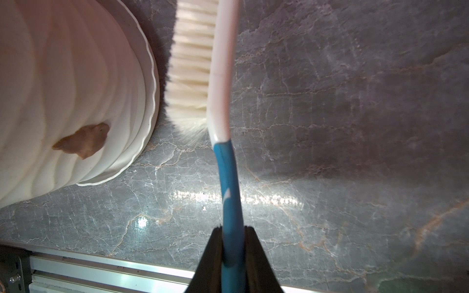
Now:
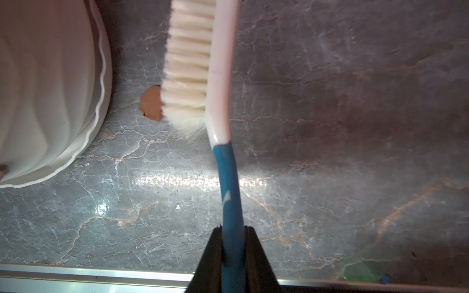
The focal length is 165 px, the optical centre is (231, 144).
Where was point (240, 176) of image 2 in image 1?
[258, 180]
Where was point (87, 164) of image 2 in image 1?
[135, 171]
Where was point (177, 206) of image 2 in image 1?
[204, 208]
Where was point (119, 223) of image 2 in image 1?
[157, 222]
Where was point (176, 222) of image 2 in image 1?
[202, 222]
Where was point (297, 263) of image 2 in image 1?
[322, 272]
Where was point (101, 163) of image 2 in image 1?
[145, 170]
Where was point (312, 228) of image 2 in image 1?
[336, 235]
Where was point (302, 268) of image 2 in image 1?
[328, 280]
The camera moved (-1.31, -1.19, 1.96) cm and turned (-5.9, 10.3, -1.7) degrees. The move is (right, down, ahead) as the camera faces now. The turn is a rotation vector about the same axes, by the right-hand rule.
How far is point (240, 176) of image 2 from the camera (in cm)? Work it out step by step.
Match in image 1: (258, 180)
Lens distortion: small
Without the rotation = (258, 180) rotated by (5.9, -10.3, 1.7) degrees = (227, 162)
Shift in y = 162 - 176 = -14 px
Pixels from centre = 162 - 144 = 18 px
Depth = (focal length * move down - pixels from centre * move ahead) / shift = (165 * (-1.19) - 18 * 1.96) / (-14) = (-196.35 - 35.28) / (-14) = -231.63 / (-14) = 16.5 cm
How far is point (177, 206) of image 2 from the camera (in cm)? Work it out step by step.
Match in image 1: (204, 208)
Lens distortion: small
Without the rotation = (204, 208) rotated by (5.9, -10.3, 1.7) degrees = (172, 190)
Shift in y = 190 - 206 = -16 px
Pixels from centre = 190 - 144 = 46 px
Depth = (focal length * move down - pixels from centre * move ahead) / shift = (165 * (-1.19) - 46 * 1.96) / (-16) = (-196.35 - 90.16) / (-16) = -286.51 / (-16) = 17.9 cm
